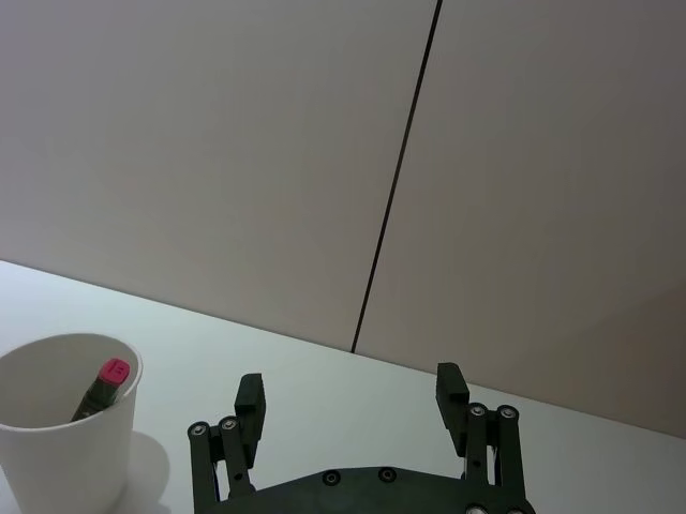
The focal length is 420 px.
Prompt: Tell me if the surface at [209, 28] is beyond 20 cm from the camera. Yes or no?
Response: Yes

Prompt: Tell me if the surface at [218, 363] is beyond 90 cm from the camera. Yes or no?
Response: No

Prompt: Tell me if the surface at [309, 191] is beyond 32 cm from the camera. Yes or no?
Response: Yes

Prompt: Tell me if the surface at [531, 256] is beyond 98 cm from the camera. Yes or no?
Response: No

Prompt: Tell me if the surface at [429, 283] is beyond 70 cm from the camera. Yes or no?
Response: No

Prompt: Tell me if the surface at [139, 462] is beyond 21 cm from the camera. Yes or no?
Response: Yes

